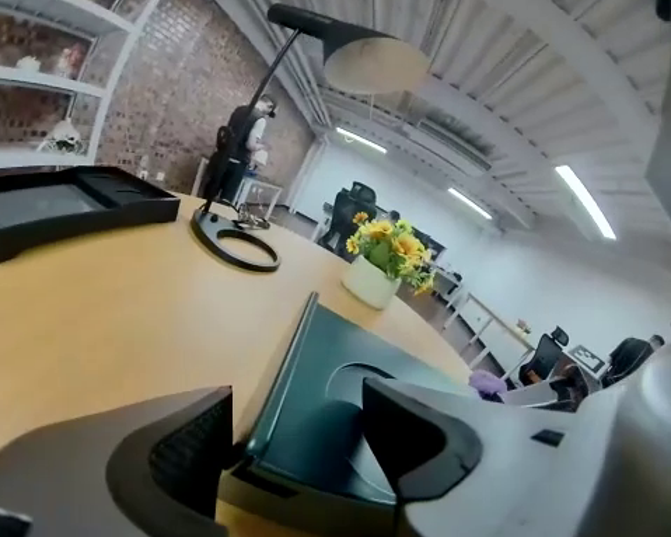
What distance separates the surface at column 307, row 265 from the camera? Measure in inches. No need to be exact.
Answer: 19 inches
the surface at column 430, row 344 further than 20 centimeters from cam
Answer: Yes
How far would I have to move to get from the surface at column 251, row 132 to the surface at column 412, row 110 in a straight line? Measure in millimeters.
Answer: 2811 millimeters
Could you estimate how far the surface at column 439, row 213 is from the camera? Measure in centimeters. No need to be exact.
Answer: 517 centimeters
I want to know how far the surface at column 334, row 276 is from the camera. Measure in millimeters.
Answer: 496 millimeters
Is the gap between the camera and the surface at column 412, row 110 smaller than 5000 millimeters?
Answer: Yes
